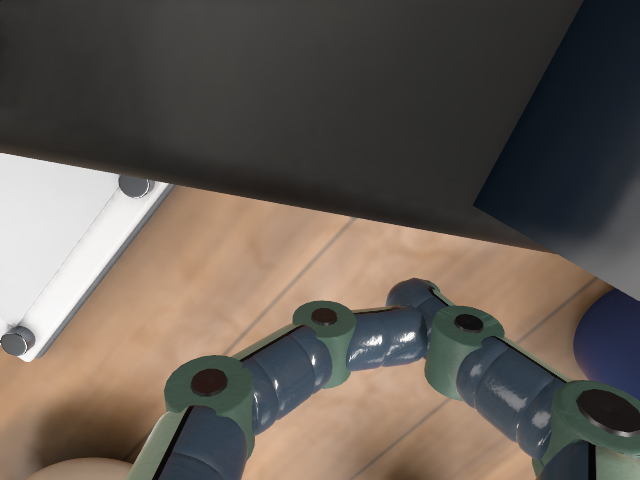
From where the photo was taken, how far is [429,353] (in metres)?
0.08

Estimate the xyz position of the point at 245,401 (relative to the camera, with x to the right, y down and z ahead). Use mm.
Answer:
(-10, 21, 58)

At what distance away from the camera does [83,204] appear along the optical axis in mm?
239

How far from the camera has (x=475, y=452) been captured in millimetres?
312

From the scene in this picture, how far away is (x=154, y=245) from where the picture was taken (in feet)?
0.87

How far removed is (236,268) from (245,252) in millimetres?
12

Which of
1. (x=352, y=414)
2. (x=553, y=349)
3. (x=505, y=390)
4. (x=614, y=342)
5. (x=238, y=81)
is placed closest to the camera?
(x=238, y=81)

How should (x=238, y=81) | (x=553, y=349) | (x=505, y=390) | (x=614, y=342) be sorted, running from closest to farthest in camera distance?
1. (x=238, y=81)
2. (x=505, y=390)
3. (x=614, y=342)
4. (x=553, y=349)

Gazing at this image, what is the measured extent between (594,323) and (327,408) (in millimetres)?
172

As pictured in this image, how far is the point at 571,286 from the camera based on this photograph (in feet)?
0.88

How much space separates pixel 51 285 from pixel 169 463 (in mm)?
251

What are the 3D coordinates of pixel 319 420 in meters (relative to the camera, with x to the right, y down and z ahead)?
(0.000, 0.123, 0.306)

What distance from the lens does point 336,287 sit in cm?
27.2

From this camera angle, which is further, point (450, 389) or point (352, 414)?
point (352, 414)

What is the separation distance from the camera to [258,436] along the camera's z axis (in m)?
0.31

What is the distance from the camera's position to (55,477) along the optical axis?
0.27 meters

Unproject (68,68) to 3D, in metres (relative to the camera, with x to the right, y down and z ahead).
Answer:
(-0.016, -0.011, 0.028)

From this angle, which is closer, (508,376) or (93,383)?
(508,376)

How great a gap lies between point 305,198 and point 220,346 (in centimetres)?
26.3

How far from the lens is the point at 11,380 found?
0.30 metres

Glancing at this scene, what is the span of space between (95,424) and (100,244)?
0.14 meters

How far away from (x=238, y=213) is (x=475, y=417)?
0.21 meters

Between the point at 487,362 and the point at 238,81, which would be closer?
the point at 238,81
